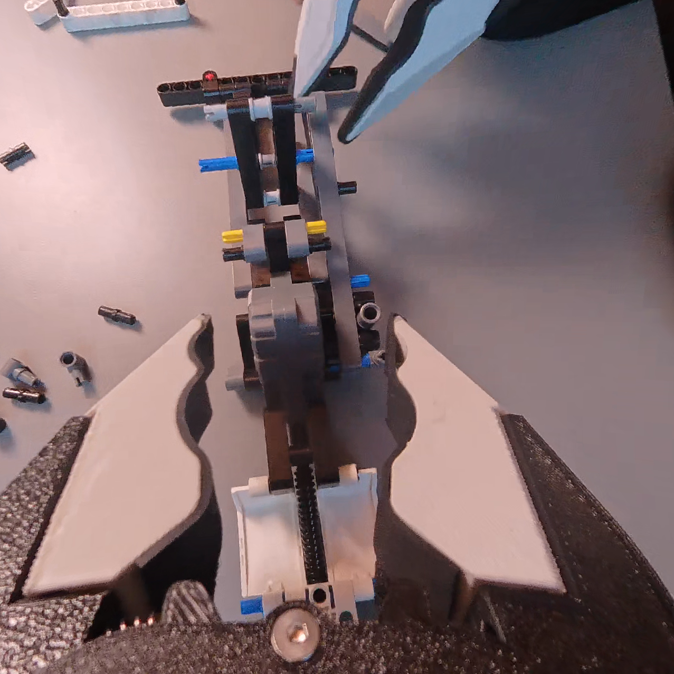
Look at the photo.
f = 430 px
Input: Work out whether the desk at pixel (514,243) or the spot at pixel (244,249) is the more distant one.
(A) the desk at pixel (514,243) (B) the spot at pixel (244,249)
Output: (A) the desk at pixel (514,243)
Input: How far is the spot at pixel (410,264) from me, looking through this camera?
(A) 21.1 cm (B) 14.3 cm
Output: (A) 21.1 cm
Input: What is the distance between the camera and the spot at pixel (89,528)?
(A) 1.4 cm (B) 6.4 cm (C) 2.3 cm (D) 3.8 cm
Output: (B) 6.4 cm
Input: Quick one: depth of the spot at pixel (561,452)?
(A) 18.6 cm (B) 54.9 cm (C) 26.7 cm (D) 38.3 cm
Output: (A) 18.6 cm
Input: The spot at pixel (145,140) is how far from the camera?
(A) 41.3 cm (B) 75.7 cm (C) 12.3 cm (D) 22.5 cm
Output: (D) 22.5 cm
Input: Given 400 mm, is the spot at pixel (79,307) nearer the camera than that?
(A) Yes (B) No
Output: (A) Yes
